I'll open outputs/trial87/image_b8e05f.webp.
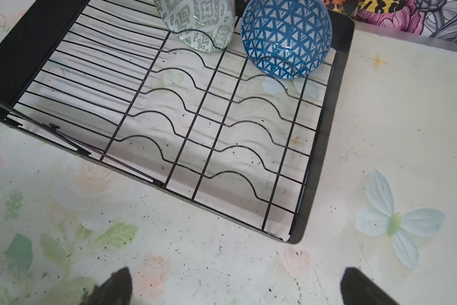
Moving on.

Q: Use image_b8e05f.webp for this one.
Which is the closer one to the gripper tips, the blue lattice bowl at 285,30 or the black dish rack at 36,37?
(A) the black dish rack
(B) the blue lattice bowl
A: B
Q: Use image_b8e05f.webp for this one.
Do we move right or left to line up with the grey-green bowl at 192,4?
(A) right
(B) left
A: B
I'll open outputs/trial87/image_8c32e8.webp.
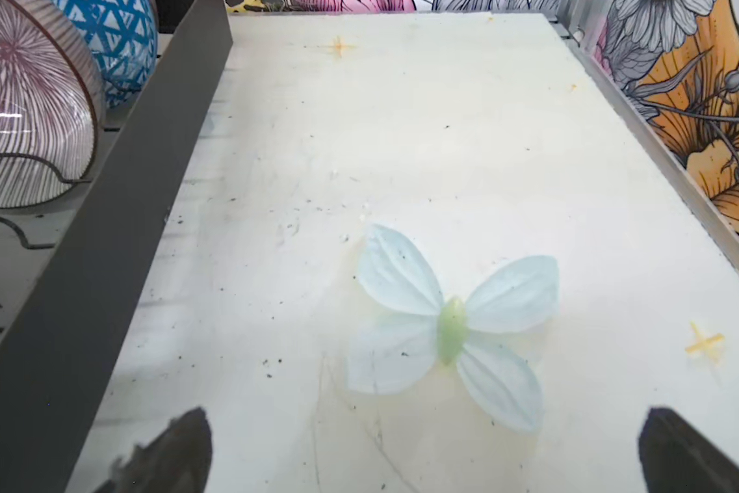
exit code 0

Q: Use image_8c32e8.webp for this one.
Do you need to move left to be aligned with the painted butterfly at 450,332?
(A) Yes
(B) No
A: B
